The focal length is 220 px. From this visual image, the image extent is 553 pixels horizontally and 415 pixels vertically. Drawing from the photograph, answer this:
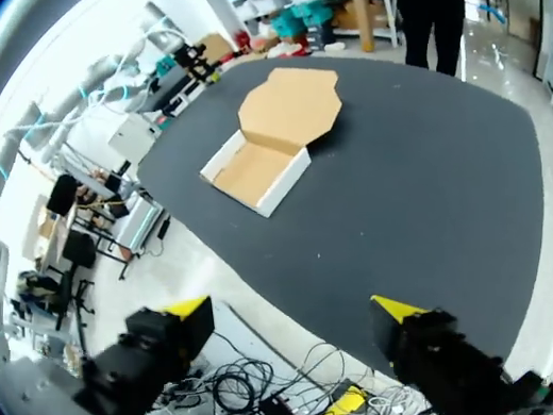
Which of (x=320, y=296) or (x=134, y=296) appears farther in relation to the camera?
(x=134, y=296)

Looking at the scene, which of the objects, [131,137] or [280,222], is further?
[131,137]

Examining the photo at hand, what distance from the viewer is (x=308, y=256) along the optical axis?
13.37 inches

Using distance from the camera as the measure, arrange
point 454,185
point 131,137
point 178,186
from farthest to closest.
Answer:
point 131,137 → point 178,186 → point 454,185

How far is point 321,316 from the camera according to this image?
0.287m

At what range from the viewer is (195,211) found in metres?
0.498

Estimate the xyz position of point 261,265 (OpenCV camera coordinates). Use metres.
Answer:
(-0.026, 0.097, 0.365)

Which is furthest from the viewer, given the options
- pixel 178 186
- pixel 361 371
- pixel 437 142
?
pixel 361 371

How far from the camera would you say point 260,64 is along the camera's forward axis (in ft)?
2.624

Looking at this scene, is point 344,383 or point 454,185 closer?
point 454,185

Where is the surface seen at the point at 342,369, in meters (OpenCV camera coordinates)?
(0.287, 0.726, 0.773)

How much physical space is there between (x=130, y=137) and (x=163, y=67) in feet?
3.580

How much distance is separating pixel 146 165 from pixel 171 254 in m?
1.003

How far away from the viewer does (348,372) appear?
2.481 ft

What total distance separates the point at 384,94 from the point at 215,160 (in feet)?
1.429

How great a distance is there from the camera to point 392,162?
0.357 metres

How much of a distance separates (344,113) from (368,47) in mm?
2238

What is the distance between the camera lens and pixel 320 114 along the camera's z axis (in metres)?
0.387

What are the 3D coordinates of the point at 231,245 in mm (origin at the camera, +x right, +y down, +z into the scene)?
(-85, 70, 408)

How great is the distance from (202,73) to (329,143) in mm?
569

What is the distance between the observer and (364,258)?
11.95 inches

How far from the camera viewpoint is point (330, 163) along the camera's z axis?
40.8cm

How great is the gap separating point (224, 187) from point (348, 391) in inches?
38.05
